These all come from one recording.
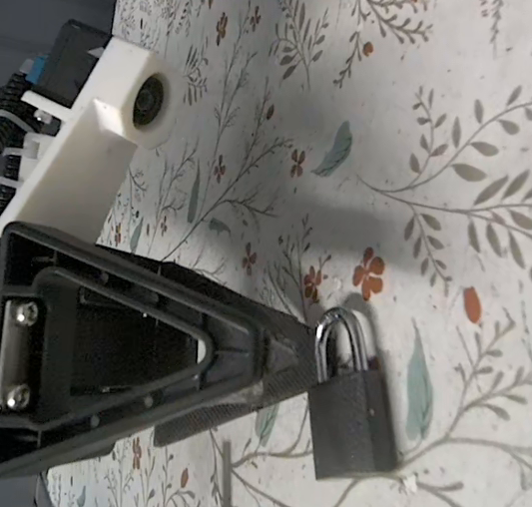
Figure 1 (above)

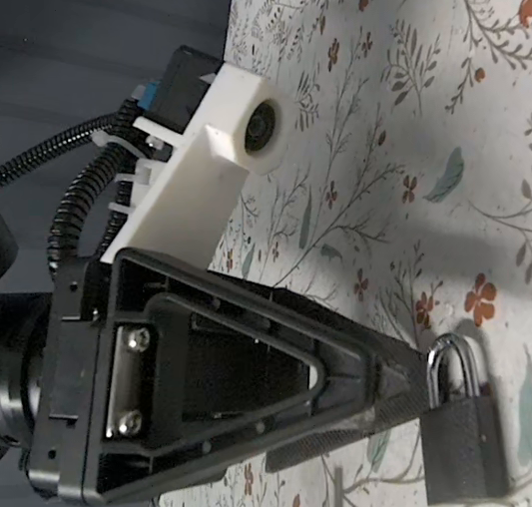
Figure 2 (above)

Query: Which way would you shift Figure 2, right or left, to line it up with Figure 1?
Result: left
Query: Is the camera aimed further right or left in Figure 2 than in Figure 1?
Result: left
